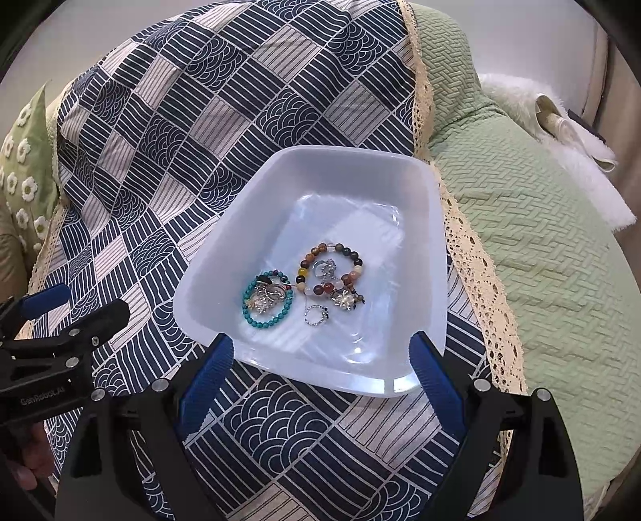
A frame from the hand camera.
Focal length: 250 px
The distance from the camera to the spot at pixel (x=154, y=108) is 25.6 cm.
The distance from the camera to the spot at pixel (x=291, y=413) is 18.1 cm.
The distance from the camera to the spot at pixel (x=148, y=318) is 23.9 cm.
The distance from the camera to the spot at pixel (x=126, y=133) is 27.4 cm.
